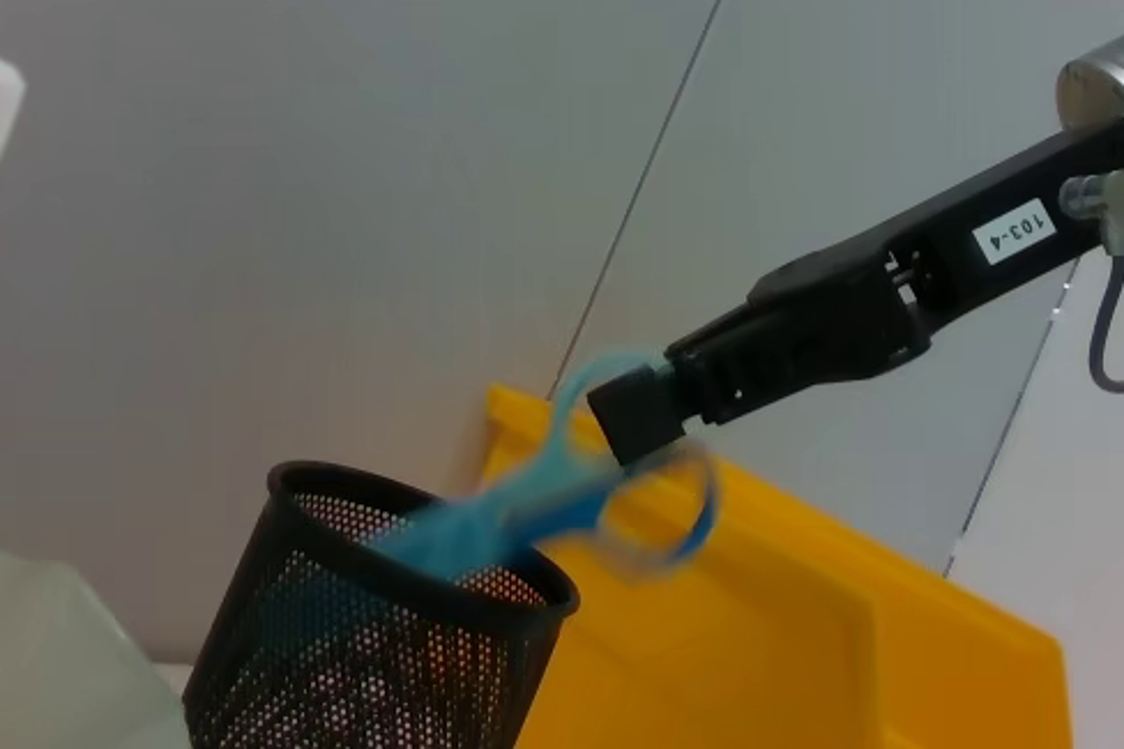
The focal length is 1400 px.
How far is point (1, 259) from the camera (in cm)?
40.5
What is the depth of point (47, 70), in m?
0.399
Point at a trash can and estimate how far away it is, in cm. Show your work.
Position in the image: (335, 651)
Endpoints: (228, 588), (528, 705)
Apparent size = √((528 - 228)² + (705 - 588)²) = 322 px
Actual size ≈ 7.6 cm
Depth = focal length · actual size / apparent size = 1400 · 7.6 / 322 = 33.0 cm
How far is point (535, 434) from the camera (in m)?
0.528
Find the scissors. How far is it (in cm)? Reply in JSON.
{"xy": [436, 542], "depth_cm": 37.3}
